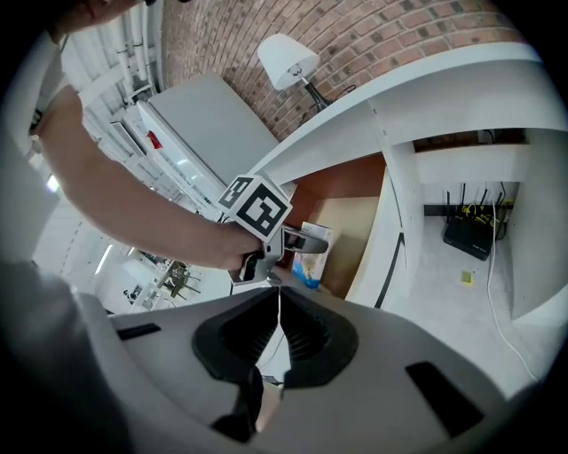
What distance is the spot at (326, 224) from the camera at?
A) 2.961 m B) 1.517 m C) 0.398 m D) 0.777 m
C
The box at (310, 265) — depth?
A) 0.173 m B) 0.476 m C) 0.287 m
C
How much distance lies between the spot at (346, 255) and the spot at (283, 340), point to point?
A) 0.712 m B) 1.069 m
A
From the camera, how far is the spot at (309, 256)?
A) 0.141 m B) 0.292 m C) 0.603 m
B
Find which of the spot at (187, 122) and the spot at (401, 227) lies farther from the camera.
A) the spot at (187, 122) B) the spot at (401, 227)
A
